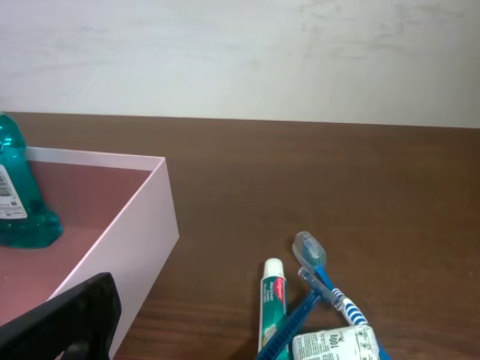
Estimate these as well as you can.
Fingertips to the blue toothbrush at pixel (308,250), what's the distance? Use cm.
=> The blue toothbrush at pixel (308,250) is 23 centimetres away.
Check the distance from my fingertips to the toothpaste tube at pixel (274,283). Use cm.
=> Roughly 20 centimetres.
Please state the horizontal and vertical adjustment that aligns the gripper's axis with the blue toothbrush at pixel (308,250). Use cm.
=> Aligning the claw with the blue toothbrush at pixel (308,250) in the gripper's own frame takes 2 centimetres right and 14 centimetres down.
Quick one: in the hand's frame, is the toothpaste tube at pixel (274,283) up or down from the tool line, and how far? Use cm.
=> The TCP, moving up or down in the gripper's frame to center on the toothpaste tube at pixel (274,283), needs to go 13 centimetres down.
